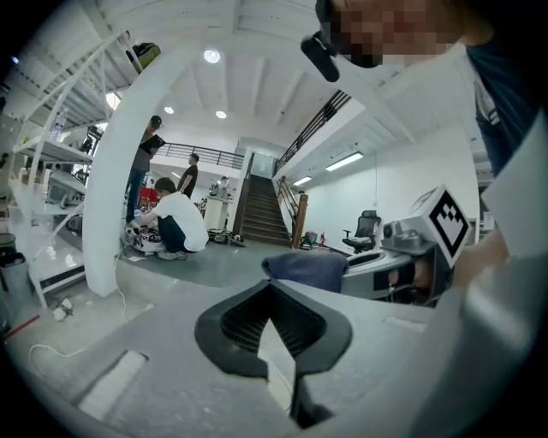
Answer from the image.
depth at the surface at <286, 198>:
4.27 m.
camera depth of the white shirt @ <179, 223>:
0.96 m.
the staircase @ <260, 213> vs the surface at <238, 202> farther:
The staircase @ <260, 213>.
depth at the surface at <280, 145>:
6.54 m.
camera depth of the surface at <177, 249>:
1.00 m.
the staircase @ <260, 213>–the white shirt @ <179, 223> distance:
2.80 m.
